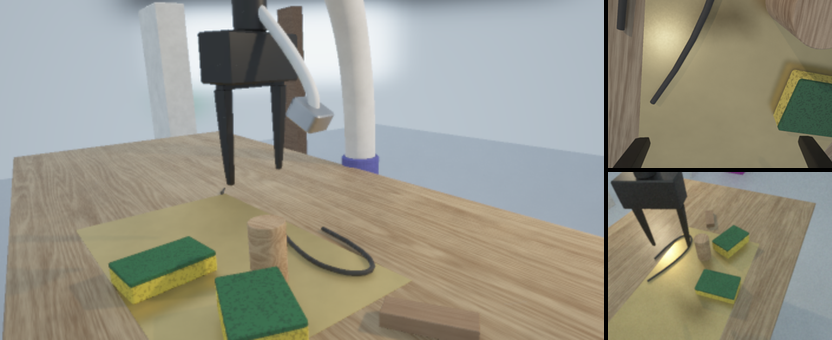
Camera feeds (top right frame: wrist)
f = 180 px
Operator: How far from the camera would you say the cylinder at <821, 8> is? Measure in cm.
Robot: ~9.2 cm
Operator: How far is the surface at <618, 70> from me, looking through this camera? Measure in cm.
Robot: ~19.5 cm
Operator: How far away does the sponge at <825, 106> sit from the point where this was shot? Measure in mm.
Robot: ~183 mm
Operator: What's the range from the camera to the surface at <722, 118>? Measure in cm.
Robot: ~22.7 cm
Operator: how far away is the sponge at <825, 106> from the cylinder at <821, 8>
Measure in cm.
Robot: ~12.5 cm
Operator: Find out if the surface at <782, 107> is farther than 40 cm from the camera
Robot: No
